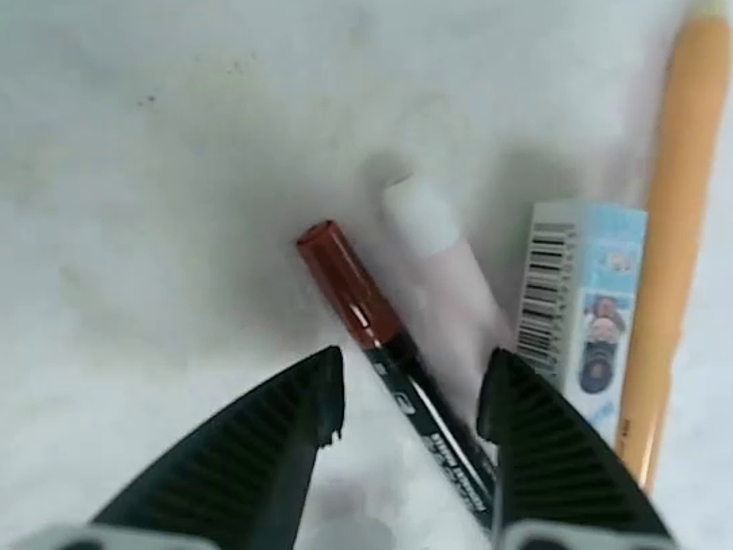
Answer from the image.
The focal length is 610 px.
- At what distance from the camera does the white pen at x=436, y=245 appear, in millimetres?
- 118 mm
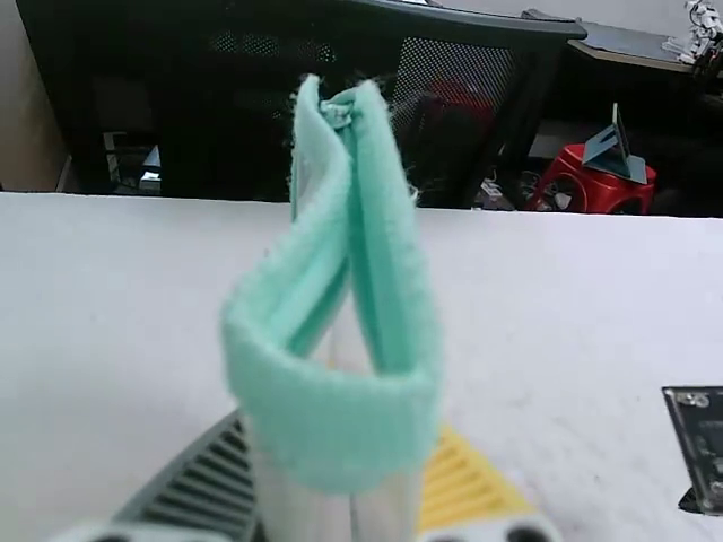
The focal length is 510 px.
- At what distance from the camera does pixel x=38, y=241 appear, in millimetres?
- 403 mm
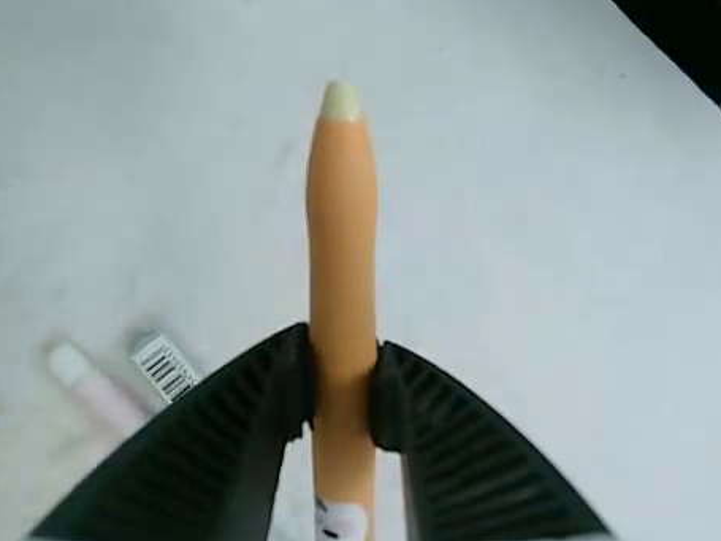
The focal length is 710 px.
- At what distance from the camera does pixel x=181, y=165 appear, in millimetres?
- 284 mm
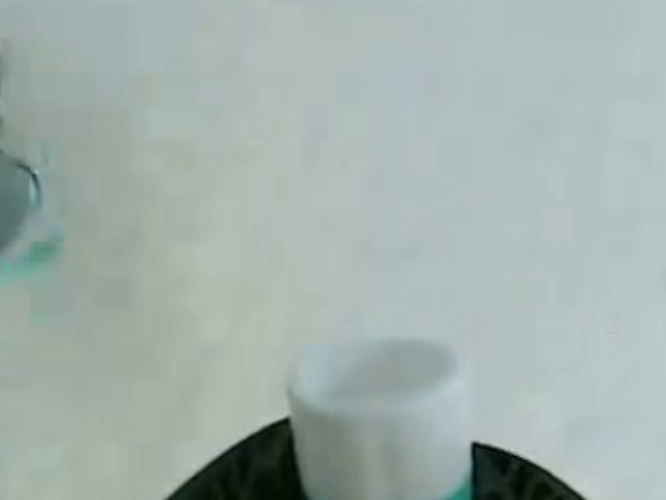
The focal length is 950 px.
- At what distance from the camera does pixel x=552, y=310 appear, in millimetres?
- 306 mm
